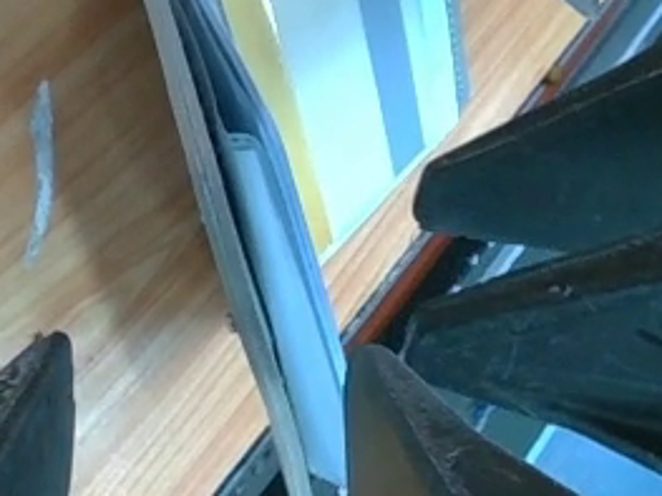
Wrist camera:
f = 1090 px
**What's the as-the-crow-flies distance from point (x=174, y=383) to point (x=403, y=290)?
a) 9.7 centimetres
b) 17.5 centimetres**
a

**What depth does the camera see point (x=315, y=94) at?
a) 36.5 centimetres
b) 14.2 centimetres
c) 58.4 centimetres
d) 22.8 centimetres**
d

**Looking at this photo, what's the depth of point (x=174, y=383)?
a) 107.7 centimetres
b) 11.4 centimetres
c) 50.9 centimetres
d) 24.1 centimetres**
d

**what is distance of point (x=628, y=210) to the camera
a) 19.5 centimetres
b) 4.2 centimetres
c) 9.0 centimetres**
a

